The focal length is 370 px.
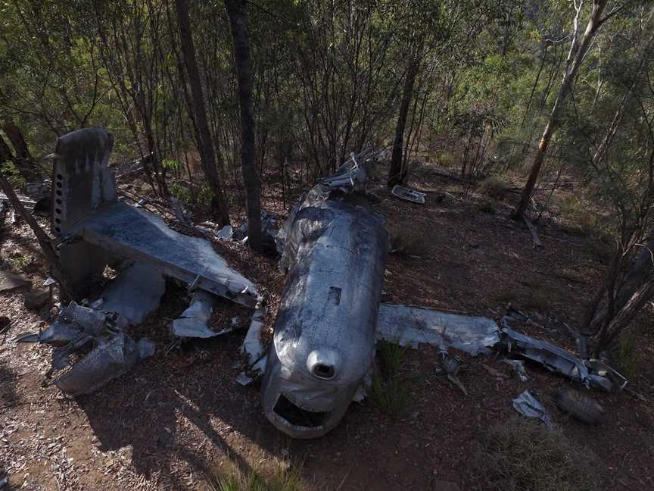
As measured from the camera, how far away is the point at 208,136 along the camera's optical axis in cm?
773

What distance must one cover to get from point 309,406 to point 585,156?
5625mm

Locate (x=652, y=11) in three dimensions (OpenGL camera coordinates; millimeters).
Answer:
(11852, 8513, -13578)

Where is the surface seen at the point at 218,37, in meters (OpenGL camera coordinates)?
(-2.64, 5.05, -9.05)

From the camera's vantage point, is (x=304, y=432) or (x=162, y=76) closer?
(x=304, y=432)

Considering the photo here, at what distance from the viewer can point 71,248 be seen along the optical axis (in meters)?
5.82

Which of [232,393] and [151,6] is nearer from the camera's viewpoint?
[232,393]

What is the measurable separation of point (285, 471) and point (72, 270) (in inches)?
180

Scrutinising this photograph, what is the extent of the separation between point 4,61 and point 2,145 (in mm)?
3237

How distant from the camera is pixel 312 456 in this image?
13.9 ft

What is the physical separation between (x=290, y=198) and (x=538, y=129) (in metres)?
12.0

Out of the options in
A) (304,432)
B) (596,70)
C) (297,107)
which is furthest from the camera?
(596,70)

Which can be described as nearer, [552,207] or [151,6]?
[151,6]

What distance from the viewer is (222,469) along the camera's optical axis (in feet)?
13.4

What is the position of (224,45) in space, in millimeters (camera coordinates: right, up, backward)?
(-2526, 4930, -9172)

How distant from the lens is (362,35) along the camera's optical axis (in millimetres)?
8203

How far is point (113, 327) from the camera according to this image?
5.16 m

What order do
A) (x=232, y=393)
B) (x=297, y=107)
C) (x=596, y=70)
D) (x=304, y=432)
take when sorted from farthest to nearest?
(x=596, y=70) → (x=297, y=107) → (x=232, y=393) → (x=304, y=432)

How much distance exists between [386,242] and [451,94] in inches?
420

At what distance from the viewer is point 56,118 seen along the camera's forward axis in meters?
8.37

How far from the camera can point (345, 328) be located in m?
4.12

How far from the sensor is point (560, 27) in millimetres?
19391

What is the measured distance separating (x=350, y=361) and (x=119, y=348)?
316cm
